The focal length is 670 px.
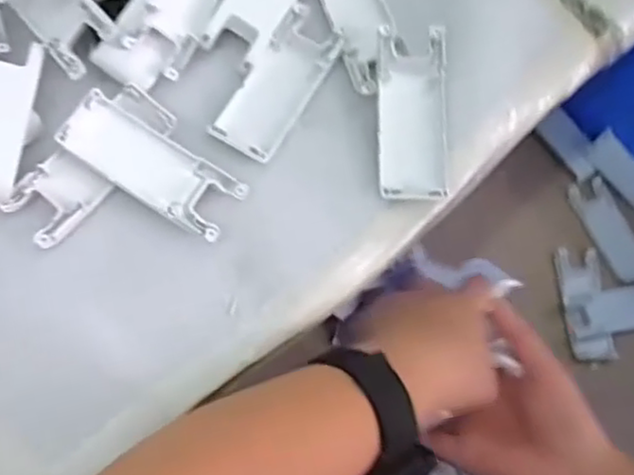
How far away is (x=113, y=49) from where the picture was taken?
36.3cm

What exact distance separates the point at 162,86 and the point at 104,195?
0.076 metres

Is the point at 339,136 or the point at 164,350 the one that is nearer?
the point at 164,350

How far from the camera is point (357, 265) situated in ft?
1.288

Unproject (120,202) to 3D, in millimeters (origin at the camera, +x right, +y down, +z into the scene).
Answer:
(-112, -20, 362)

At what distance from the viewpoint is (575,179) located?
742 millimetres

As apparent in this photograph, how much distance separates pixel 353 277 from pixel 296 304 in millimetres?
37

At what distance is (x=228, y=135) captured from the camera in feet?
1.250

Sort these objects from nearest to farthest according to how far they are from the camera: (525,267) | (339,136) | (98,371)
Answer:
(98,371), (339,136), (525,267)

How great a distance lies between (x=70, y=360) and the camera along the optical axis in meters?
0.342

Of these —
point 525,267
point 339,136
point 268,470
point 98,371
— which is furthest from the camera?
point 525,267

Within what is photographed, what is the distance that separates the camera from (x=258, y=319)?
0.369 m

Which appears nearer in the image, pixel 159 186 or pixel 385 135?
pixel 159 186

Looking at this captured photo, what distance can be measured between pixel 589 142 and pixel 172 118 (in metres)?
0.519

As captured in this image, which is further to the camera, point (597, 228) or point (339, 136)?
point (597, 228)

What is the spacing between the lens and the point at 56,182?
1.169 feet

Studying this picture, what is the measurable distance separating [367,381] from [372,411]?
0.064 ft

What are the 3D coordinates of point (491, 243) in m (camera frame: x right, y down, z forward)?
(0.171, 0.004, 0.728)

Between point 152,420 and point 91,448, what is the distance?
1.35 inches

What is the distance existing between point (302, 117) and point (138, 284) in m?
0.139

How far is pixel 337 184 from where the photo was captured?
393mm

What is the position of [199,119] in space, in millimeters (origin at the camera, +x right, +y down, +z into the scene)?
(-71, -70, 382)

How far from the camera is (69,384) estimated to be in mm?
339
